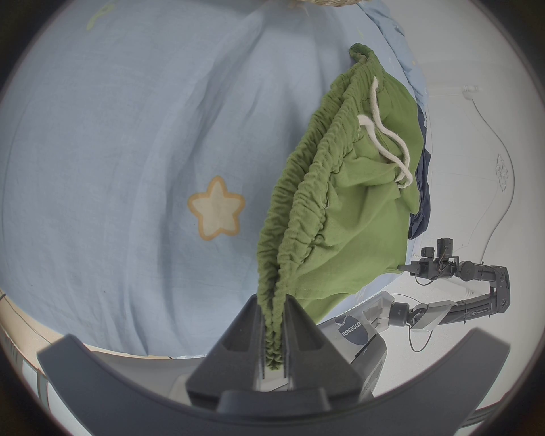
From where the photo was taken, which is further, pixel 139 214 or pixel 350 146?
pixel 350 146

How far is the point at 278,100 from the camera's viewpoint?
9.4cm

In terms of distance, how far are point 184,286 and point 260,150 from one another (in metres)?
0.105

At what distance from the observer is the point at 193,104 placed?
2.60 inches

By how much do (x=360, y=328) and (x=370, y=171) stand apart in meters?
0.298

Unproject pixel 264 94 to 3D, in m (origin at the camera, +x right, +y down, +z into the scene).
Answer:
(-0.005, -0.090, 0.087)

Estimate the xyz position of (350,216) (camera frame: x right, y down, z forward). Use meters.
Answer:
(0.065, -0.002, 0.115)

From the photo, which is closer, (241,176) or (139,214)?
(139,214)

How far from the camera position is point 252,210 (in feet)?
0.329

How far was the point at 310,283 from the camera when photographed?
11.5 cm

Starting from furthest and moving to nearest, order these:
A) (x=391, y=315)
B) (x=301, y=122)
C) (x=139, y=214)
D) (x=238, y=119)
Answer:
(x=391, y=315)
(x=301, y=122)
(x=238, y=119)
(x=139, y=214)

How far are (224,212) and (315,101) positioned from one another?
0.127m

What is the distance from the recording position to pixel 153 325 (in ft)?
0.229

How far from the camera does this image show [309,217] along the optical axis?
0.080 meters

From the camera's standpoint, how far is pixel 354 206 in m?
0.119

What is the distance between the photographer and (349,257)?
0.451 feet

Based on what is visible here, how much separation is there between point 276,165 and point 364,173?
0.256ft

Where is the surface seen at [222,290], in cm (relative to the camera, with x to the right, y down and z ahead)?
(-3.6, 5.3, 9.8)

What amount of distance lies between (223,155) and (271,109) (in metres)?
0.051

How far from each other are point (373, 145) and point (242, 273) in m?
0.166

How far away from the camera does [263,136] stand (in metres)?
0.094

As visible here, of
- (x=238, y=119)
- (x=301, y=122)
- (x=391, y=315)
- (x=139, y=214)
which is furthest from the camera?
(x=391, y=315)
